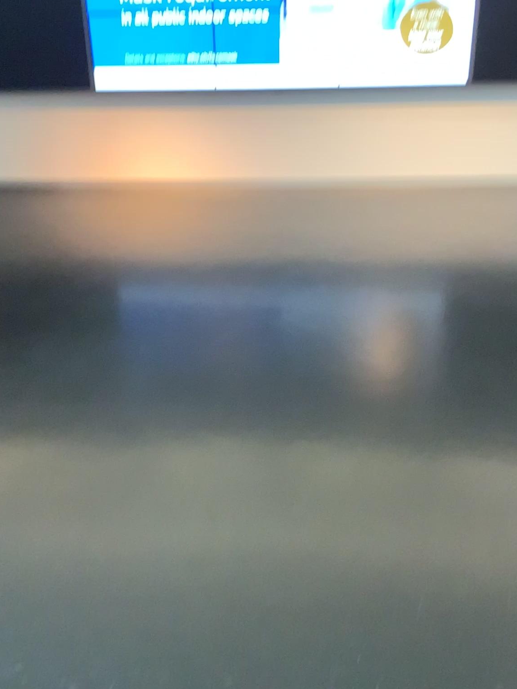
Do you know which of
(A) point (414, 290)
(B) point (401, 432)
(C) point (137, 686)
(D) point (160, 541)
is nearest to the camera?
(C) point (137, 686)

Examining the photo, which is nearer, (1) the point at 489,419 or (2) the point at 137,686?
(2) the point at 137,686

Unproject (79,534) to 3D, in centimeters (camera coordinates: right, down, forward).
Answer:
(-58, 62, 237)

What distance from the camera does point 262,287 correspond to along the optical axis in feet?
13.8

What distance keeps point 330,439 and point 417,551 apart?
65 cm

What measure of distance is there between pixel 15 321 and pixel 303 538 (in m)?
2.19

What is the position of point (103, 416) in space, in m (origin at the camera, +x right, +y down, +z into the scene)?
(-0.64, 0.30, 3.00)

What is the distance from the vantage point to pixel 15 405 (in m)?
3.08

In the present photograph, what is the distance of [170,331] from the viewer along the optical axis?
12.1ft

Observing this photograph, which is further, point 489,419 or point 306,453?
point 489,419

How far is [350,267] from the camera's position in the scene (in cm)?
460

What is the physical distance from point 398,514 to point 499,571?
367 millimetres

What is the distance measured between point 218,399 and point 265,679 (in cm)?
139

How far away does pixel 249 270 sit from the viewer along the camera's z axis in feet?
14.7

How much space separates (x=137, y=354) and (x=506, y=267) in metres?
2.41

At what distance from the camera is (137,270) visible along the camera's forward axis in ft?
14.9

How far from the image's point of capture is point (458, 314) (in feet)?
12.6

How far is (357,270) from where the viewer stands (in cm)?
452

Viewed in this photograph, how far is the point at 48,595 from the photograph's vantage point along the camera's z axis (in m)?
2.15

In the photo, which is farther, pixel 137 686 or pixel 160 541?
pixel 160 541

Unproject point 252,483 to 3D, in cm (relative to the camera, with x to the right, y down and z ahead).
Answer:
(-2, 50, 260)

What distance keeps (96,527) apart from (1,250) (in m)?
2.99

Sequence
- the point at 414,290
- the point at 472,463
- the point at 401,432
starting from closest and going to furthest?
the point at 472,463 → the point at 401,432 → the point at 414,290
